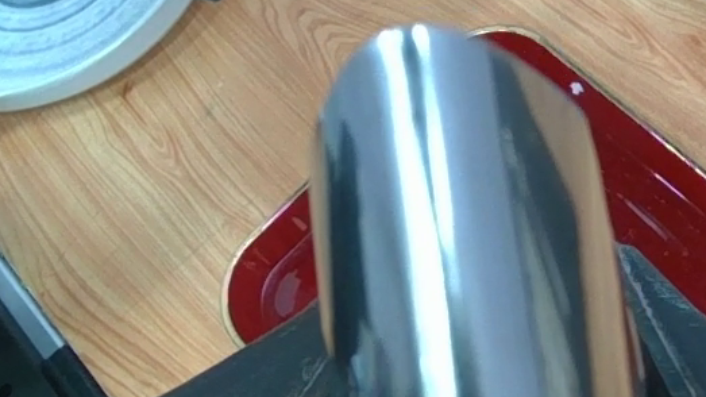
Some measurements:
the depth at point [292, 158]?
38.2 centimetres

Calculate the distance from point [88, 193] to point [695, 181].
26.2 centimetres

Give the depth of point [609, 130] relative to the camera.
33.4 centimetres

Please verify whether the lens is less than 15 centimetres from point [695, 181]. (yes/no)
no

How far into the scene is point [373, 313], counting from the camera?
8.7 centimetres

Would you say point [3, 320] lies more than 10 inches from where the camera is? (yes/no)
yes

